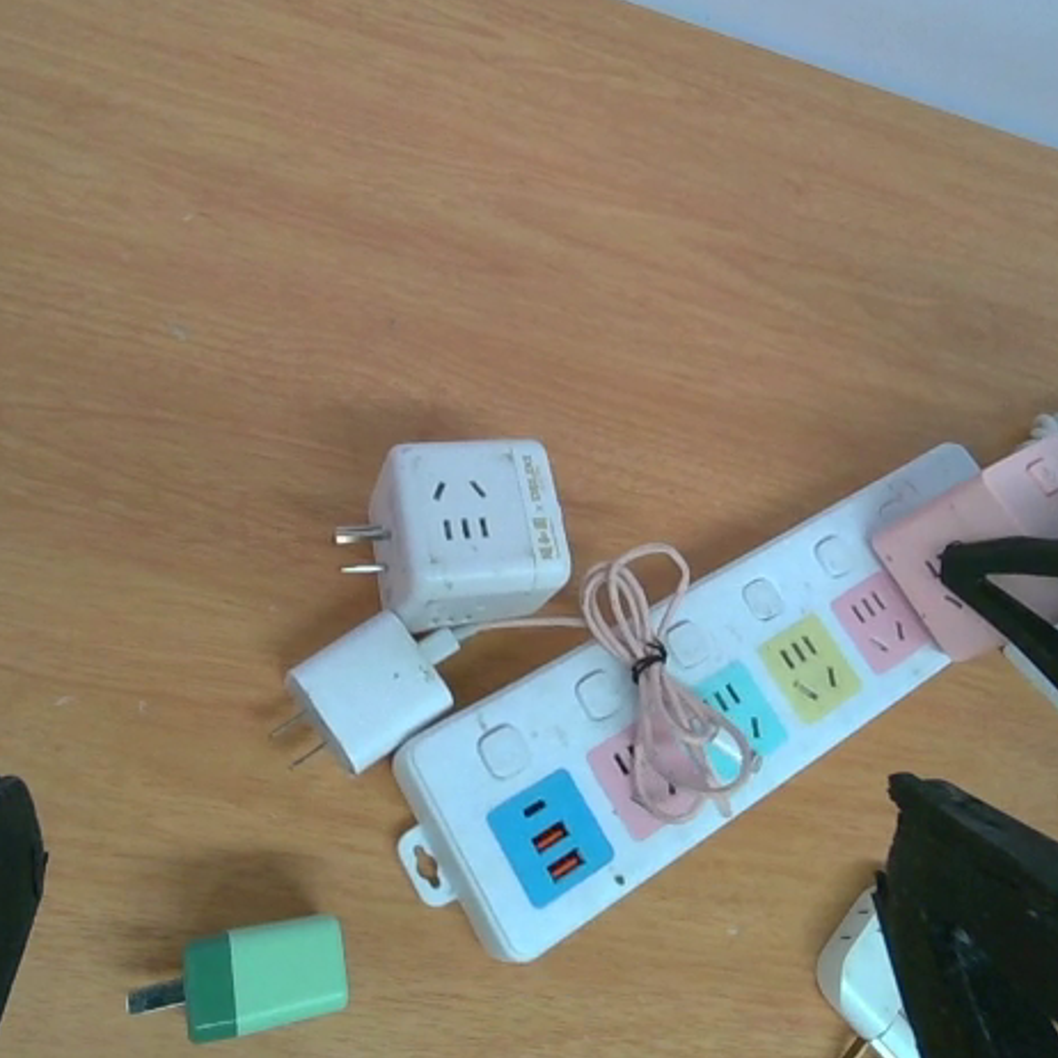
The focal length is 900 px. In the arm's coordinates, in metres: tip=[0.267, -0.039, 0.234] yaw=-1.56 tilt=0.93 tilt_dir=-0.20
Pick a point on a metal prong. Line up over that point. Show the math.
Metal prong: pixel (159, 997)
Spot straight below the gripper: (272, 902)
Offset right in the image ≈ -0.032 m
Offset up in the image ≈ -0.027 m
Image right, in the arm's axes = (cos(yaw), sin(yaw)) = (cos(-1.56), sin(-1.56)) = (0.011, -1.000)
Image up, in the arm's axes = (-sin(yaw), cos(yaw)) = (1.000, 0.011)
Move = offset right × image right + offset up × image up = -0.032 × (0.011, -1.000) + (-0.027) × (1.000, 0.011) = (-0.027, 0.032) m
Target = tip + move = (0.267, -0.039) + (-0.027, 0.032) = (0.240, -0.007) m
Length of the move = √((-0.027)² + 0.032²) = 0.042 m
Lined up before moving (within 0.02 m)? 0.042 ≥ 0.02, so no
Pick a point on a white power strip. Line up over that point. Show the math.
White power strip: pixel (800, 637)
Spot straight below the gripper: (272, 902)
Offset right in the image ≈ 0.191 m
Offset up in the image ≈ 0.097 m
Image right, in the arm's axes = (cos(yaw), sin(yaw)) = (cos(-1.56), sin(-1.56)) = (0.011, -1.000)
Image up, in the arm's axes = (-sin(yaw), cos(yaw)) = (1.000, 0.011)
Move = offset right × image right + offset up × image up = 0.191 × (0.011, -1.000) + 0.097 × (1.000, 0.011) = (0.099, -0.190) m
Target = tip + move = (0.267, -0.039) + (0.099, -0.190) = (0.366, -0.229) m
Length of the move = √(0.099² + (-0.190)²) = 0.214 m
Lined up before moving (within 0.02 m)? 0.214 ≥ 0.02, so no
